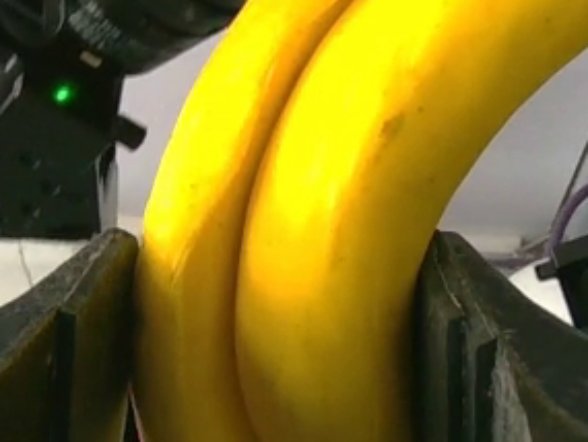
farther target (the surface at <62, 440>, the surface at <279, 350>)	surface at <279, 350>
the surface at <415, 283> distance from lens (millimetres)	124
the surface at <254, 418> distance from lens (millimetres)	131
